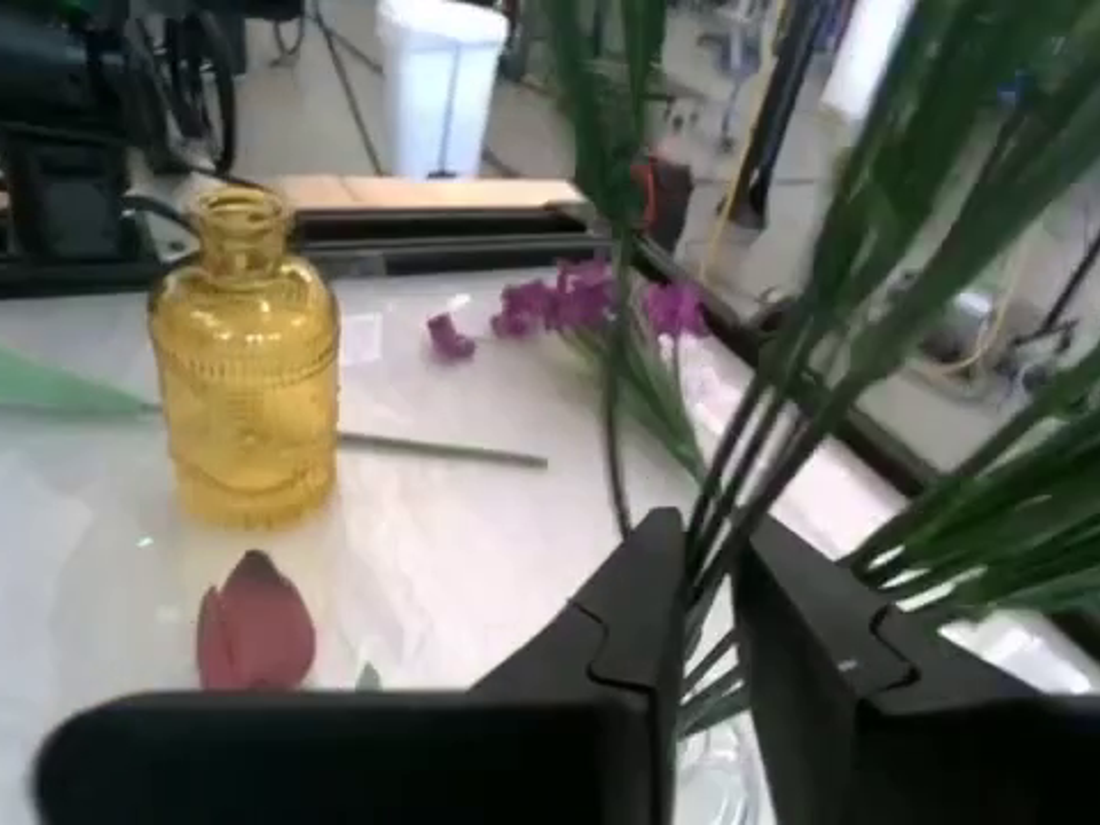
Suppose you trimmed away the right half of the picture. Would most of the yellow vase remain? Answer: yes
Does a leftward nudge carry the yellow vase toward the centre or away from the centre of the image? Answer: away from the centre
